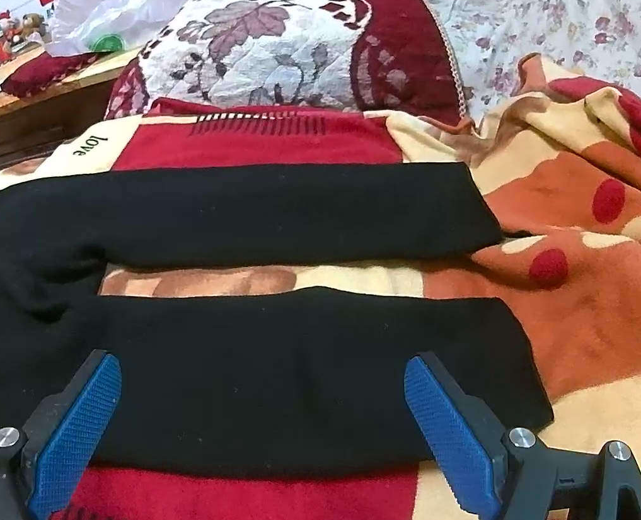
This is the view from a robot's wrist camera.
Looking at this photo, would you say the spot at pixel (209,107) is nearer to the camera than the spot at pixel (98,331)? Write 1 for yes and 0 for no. 0
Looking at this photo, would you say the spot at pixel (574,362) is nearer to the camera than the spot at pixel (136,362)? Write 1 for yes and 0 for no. 1
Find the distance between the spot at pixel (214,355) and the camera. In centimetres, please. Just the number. 22.2
